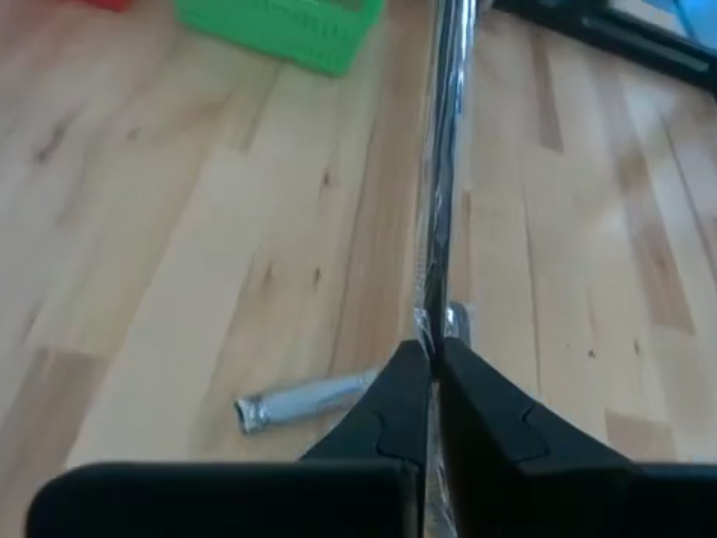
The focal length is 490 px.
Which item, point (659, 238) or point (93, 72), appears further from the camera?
point (659, 238)

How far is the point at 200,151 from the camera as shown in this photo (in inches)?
12.08

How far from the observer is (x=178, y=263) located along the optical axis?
261 millimetres

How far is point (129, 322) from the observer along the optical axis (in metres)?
0.238

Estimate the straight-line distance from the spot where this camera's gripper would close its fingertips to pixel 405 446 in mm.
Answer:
49

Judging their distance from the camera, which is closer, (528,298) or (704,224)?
(528,298)

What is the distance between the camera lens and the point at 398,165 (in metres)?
0.345

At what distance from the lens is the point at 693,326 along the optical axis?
330 mm

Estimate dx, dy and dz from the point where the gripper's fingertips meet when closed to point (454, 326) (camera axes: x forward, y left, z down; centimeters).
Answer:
(16.9, -3.8, 1.3)

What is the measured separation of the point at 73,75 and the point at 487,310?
0.298 metres

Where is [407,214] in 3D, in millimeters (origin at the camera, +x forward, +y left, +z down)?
(320, -33, -36)

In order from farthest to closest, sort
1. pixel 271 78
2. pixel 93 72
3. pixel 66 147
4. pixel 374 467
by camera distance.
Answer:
pixel 271 78
pixel 93 72
pixel 66 147
pixel 374 467

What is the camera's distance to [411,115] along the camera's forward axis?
0.378 meters

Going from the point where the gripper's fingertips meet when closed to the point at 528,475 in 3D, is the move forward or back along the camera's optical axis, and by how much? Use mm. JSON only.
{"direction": "back", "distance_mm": 55}

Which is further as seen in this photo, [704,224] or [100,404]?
[704,224]

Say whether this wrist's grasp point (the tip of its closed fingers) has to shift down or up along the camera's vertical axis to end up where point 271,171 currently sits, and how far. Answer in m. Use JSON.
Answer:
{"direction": "up", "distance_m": 0.082}

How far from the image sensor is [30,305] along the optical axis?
0.760 feet

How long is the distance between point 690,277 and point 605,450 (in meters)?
0.377

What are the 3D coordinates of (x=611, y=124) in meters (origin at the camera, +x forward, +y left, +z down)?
(0.451, -0.245, -0.140)

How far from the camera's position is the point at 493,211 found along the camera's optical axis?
1.125ft

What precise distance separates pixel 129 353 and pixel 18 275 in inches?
2.58

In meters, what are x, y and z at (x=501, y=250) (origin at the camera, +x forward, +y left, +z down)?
(0.324, -0.098, -0.013)

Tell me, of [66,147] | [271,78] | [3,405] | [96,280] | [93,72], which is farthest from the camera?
[271,78]

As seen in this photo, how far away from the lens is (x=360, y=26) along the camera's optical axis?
0.335 metres

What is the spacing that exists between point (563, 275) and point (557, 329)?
0.150ft

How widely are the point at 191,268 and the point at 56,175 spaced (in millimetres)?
91

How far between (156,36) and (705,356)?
448 millimetres
